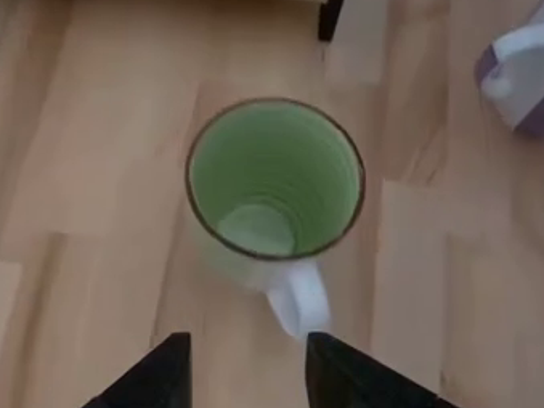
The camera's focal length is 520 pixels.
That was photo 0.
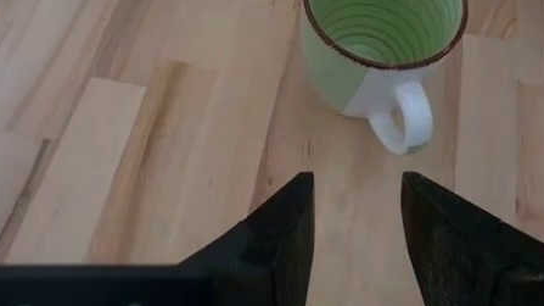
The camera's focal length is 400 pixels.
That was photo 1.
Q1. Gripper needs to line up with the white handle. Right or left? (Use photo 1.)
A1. right

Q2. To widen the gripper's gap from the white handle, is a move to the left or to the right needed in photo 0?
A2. left

